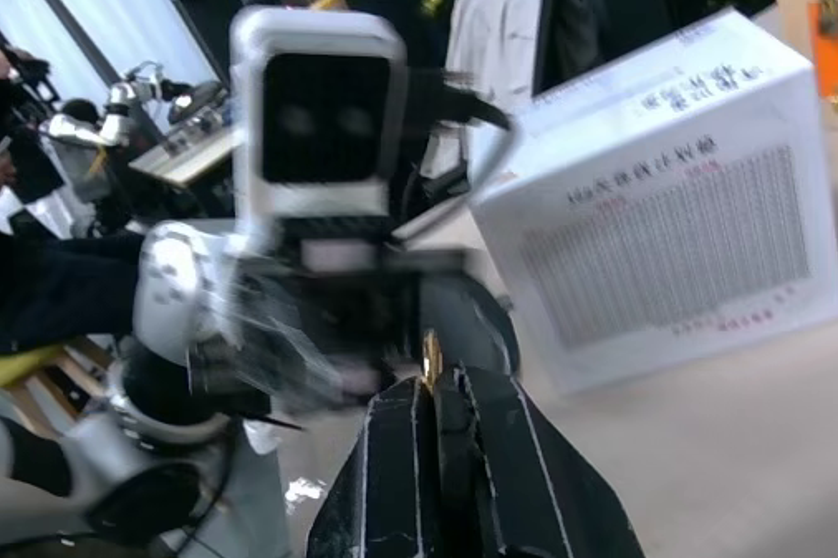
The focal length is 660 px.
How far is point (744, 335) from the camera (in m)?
0.361
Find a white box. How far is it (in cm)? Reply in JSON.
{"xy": [654, 217], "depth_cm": 32.7}
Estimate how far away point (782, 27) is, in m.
0.456
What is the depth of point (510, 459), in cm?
6.9
